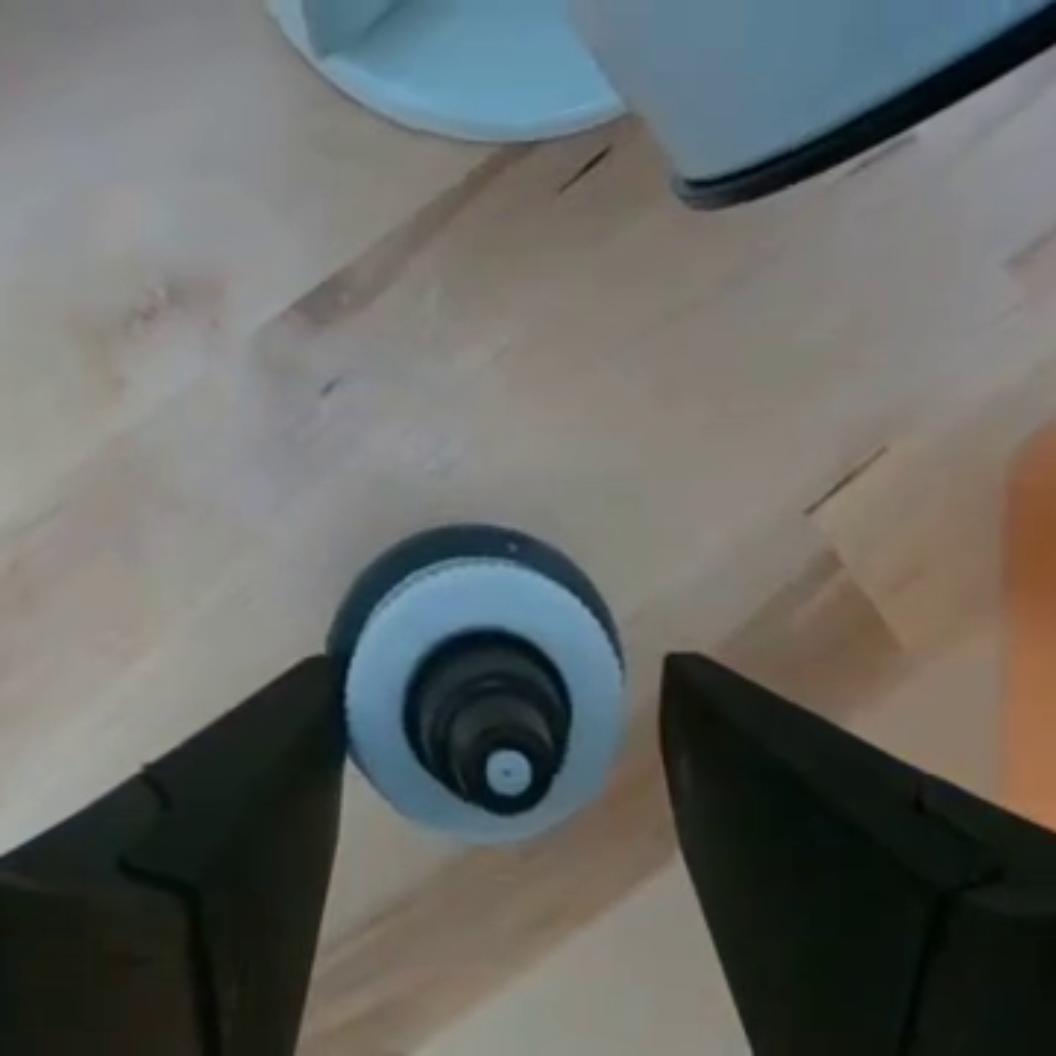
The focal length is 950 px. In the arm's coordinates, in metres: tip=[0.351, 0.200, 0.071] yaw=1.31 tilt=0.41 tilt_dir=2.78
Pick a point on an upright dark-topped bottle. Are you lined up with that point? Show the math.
Upright dark-topped bottle: at (482, 720)
Spot straight below the gripper: (510, 703)
Offset right in the image ~ -0.004 m
Offset up in the image ~ -0.001 m
Image right, in the arm's axes = (cos(yaw), sin(yaw)) = (cos(1.31), sin(1.31)) = (0.258, 0.966)
Image up, in the arm's axes = (-sin(yaw), cos(yaw)) = (-0.966, 0.258)
Move = offset right * image right + offset up * image up = -0.004 * (0.258, 0.966) + (-0.001) * (-0.966, 0.258) = (0.000, -0.004) m
New position = tip + move = (0.351, 0.200) + (0.000, -0.004) = (0.351, 0.196) m
Distance to move = sqrt(0.000**2 + (-0.004)**2) = 0.004 m
Lined up (within 0.02 m)? 0.004 < 0.02, so yes
